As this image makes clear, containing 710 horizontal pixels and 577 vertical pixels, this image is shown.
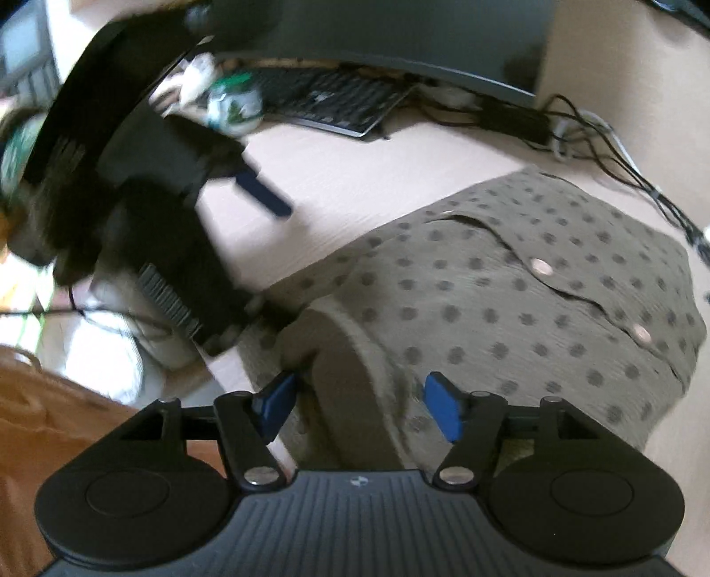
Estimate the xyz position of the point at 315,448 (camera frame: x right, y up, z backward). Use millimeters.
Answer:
(-19, -58, -121)

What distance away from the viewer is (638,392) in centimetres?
11.2

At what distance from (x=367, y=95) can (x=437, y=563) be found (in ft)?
1.47

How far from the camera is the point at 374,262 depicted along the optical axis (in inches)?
8.26

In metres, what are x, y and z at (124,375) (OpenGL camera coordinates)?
(-0.403, -0.125, -0.445)

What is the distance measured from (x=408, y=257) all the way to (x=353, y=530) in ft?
0.59

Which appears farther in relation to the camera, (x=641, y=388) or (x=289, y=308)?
(x=289, y=308)

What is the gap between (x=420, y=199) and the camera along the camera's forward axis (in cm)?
28.0

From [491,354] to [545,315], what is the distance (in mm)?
43

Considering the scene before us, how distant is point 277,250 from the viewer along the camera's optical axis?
0.24 meters

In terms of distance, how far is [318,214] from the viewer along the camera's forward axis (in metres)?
0.27

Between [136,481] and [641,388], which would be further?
[641,388]

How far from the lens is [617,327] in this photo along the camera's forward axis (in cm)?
14.3

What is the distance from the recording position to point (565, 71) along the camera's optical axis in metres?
0.32

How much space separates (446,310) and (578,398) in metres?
0.09

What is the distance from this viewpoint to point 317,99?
389 millimetres

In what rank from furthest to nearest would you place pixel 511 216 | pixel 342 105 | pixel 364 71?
pixel 364 71, pixel 342 105, pixel 511 216

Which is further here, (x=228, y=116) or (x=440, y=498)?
(x=228, y=116)

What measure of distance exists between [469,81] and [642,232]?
22.6 centimetres

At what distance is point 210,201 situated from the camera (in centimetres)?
28.6

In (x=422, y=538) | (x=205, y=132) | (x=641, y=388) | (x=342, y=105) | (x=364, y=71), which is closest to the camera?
(x=422, y=538)

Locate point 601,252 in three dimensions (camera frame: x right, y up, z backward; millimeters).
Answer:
(157, 32, -175)

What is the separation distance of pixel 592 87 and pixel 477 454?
506mm
